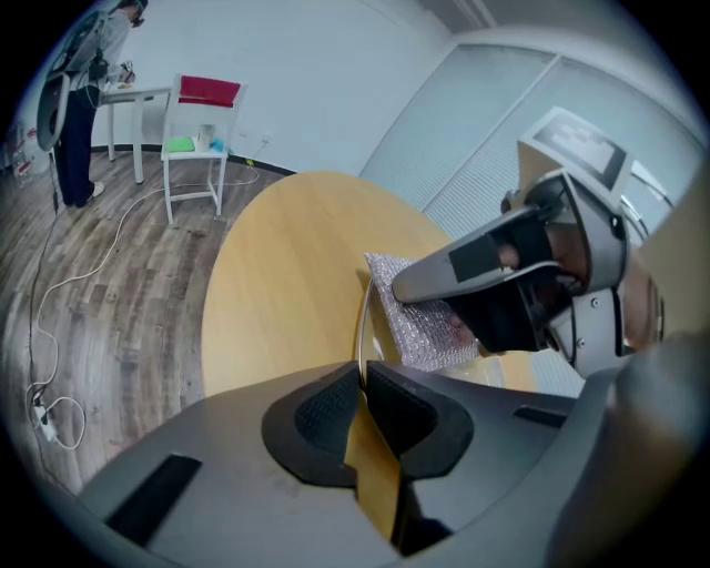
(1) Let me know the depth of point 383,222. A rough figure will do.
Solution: It's roughly 33 cm from the lens.
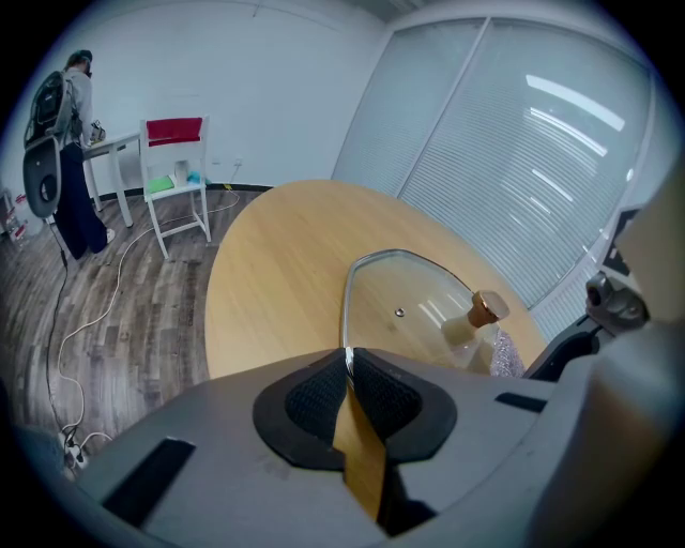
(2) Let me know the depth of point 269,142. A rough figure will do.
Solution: It's roughly 139 cm from the lens.
